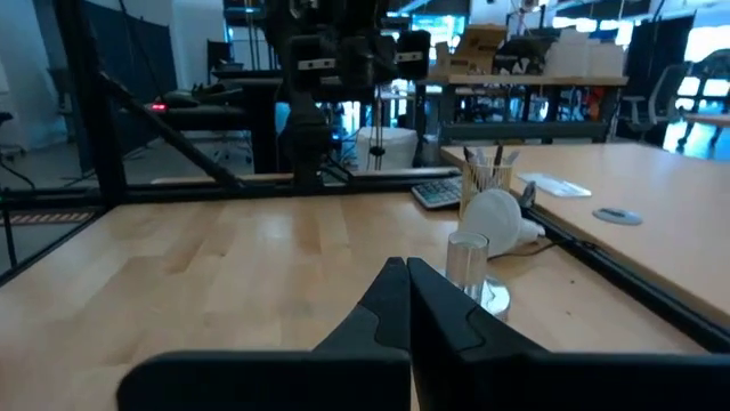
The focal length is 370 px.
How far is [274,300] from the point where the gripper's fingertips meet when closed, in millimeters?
334

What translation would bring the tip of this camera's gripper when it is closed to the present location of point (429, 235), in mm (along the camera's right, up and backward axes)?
(82, -26, -465)

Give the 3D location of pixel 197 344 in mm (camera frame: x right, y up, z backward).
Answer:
(-161, -129, -345)

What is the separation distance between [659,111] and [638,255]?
16.120ft

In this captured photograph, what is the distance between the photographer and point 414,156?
2.710 meters

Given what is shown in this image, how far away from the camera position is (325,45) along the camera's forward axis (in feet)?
1.455

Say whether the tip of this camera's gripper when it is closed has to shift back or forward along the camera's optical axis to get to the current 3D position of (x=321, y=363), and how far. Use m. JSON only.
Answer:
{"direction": "back", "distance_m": 0.074}

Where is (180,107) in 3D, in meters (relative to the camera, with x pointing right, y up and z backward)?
(-0.558, 0.293, -1.092)

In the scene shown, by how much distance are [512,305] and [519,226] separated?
0.366 feet

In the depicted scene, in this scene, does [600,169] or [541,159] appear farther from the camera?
[541,159]

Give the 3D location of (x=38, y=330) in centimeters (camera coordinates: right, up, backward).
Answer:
(-32.6, -12.2, -36.2)

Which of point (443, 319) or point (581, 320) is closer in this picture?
point (443, 319)

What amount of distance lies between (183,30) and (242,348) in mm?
6079

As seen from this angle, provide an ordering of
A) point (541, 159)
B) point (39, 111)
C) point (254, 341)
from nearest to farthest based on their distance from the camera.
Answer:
point (254, 341) → point (541, 159) → point (39, 111)

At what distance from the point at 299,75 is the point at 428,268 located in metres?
0.399

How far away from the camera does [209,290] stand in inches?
16.90

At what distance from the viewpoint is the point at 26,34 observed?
4.004 metres

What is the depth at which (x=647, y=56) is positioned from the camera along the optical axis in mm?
4277

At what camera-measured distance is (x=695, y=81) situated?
440.8 cm

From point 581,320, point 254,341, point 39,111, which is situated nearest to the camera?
point 254,341

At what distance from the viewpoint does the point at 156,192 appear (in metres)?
0.717

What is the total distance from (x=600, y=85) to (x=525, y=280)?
2556 millimetres

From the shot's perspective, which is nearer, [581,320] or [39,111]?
[581,320]

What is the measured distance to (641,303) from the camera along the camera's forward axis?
404mm

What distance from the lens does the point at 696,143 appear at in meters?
4.028

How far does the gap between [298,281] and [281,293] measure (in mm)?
30

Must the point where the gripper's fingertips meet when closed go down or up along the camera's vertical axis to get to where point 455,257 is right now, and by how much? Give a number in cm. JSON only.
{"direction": "down", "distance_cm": 3.2}
